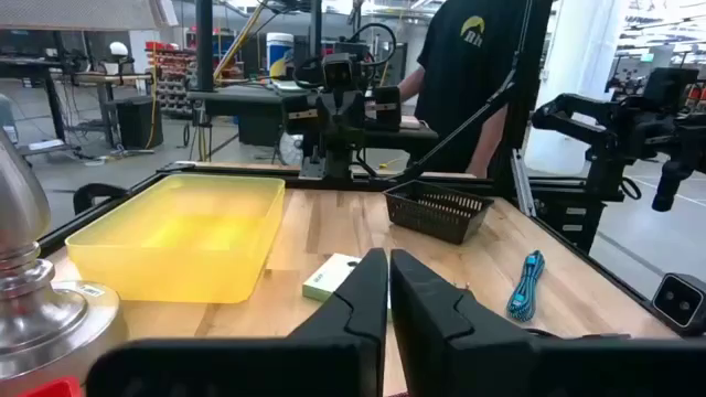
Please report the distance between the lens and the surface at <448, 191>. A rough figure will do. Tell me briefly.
Relative to the camera, the surface at <448, 191> sits at a depth of 64 cm.
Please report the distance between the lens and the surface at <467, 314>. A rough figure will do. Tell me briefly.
Relative to the camera, the surface at <467, 314> sits at a depth of 7 cm.
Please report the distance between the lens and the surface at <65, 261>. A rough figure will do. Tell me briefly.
Relative to the camera, the surface at <65, 261> sits at a depth of 44 cm.
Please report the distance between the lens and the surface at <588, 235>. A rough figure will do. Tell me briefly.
Relative to the camera, the surface at <588, 235> sits at a depth of 73 cm.
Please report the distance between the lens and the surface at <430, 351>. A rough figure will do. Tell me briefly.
Relative to the camera, the surface at <430, 351> sits at a depth of 7 cm.
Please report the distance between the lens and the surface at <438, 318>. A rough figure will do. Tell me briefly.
Relative to the camera, the surface at <438, 318> sits at a depth of 6 cm.
